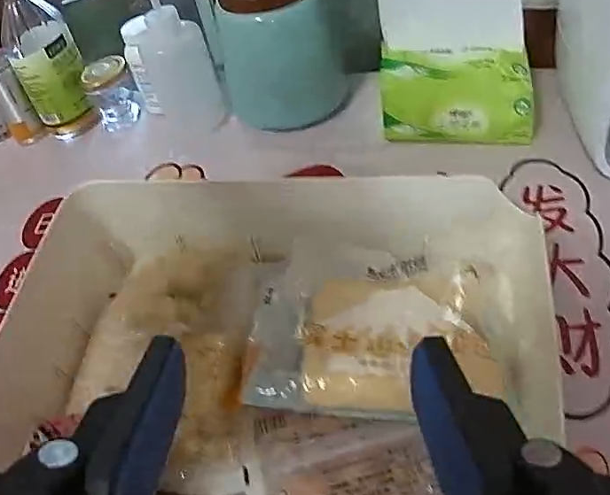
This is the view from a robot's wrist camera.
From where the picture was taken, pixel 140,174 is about 49.9 cm away.
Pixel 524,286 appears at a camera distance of 28.9 cm.
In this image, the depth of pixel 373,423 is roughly 27.3 cm.
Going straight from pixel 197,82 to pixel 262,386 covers 31.7 cm.
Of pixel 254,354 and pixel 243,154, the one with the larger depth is pixel 243,154.
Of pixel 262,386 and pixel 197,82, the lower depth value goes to pixel 262,386.
